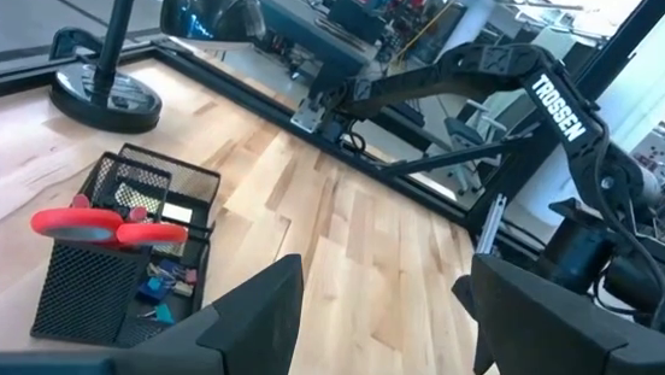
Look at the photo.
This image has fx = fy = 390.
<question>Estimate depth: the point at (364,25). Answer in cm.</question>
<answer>The point at (364,25) sits about 113.0 cm away.</answer>
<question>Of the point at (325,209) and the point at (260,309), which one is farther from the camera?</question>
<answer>It's the point at (325,209).</answer>
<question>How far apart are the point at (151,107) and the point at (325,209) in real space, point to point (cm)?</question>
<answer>27.6 cm</answer>
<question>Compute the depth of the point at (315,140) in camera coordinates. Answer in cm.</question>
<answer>The camera is 74.4 cm from the point at (315,140).</answer>
